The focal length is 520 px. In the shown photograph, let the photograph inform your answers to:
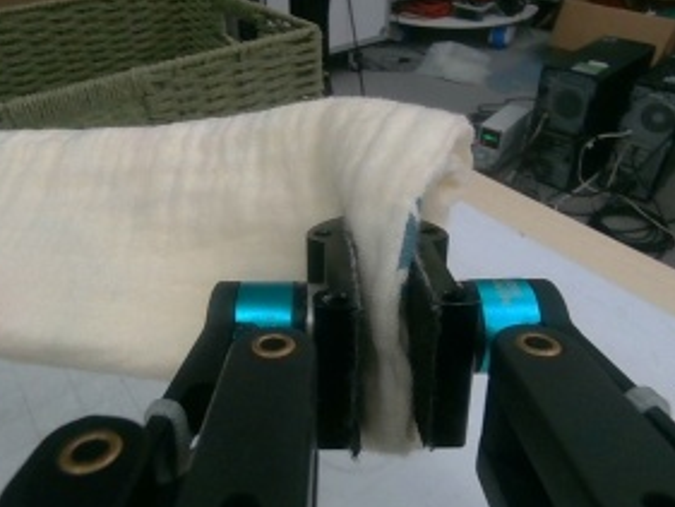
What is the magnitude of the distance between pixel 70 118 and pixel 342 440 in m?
0.320

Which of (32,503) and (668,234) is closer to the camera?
(32,503)

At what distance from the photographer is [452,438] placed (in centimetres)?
8.5

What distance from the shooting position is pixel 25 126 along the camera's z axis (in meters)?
0.312

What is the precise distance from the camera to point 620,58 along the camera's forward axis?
151.9 cm

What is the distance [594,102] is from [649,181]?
0.290 meters

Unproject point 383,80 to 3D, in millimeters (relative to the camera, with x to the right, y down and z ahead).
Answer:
(208, -799, 2404)

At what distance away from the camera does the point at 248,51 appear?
380 millimetres

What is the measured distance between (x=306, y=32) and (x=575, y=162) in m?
1.357

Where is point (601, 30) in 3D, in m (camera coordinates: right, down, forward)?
(1.106, -0.938, 2.203)

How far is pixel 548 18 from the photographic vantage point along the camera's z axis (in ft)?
9.184

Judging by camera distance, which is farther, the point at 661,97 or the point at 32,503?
the point at 661,97

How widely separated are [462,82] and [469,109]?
28.2 cm

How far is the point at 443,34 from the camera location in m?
2.818

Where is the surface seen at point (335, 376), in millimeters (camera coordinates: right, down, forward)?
(0, 18, 79)

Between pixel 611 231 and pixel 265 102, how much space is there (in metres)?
1.311

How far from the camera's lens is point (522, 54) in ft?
8.610

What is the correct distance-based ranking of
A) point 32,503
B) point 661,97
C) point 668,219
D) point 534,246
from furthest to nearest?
1. point 668,219
2. point 661,97
3. point 534,246
4. point 32,503

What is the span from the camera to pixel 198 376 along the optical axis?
0.228 feet

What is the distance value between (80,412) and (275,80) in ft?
0.893

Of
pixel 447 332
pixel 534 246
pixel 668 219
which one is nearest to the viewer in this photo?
pixel 447 332

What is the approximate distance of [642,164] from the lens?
1.508 metres

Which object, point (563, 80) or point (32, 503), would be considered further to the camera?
point (563, 80)
